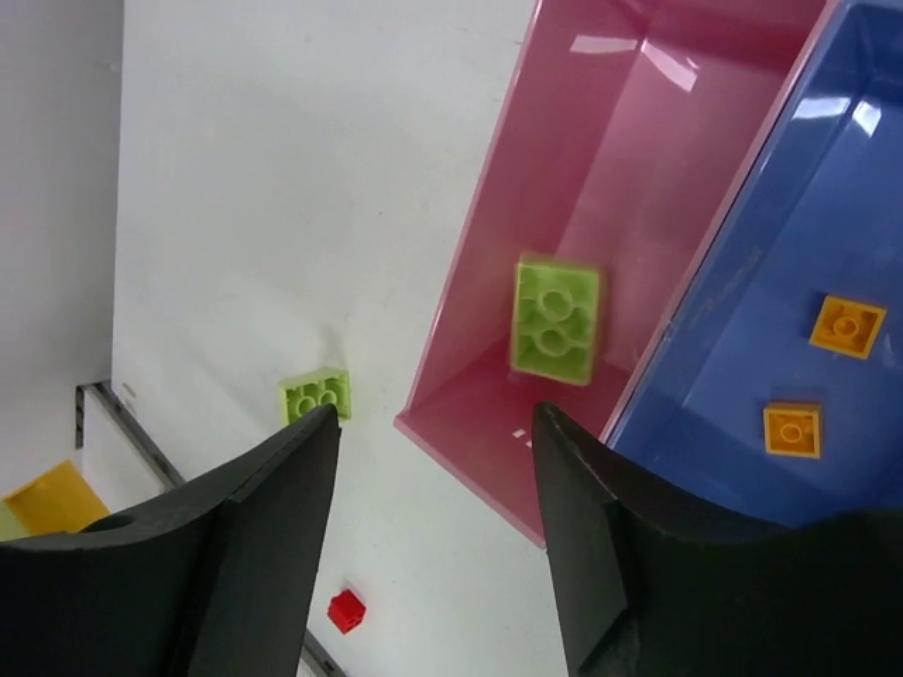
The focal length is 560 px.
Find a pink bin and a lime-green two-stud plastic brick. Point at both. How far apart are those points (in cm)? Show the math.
Pink bin: at (641, 109), depth ≈ 20.7 cm
Lime-green two-stud plastic brick: at (556, 299), depth ≈ 21.6 cm
Difference across the image ≈ 7.7 cm
Depth difference = 21.6 - 20.7 = 0.9 cm
Straight-line distance = sqrt(difference across the image^2 + depth difference^2) = sqrt(7.7^2 + 0.9^2) = 7.8 cm
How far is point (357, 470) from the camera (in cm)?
35.6
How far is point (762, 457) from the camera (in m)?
0.201
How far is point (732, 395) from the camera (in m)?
0.204
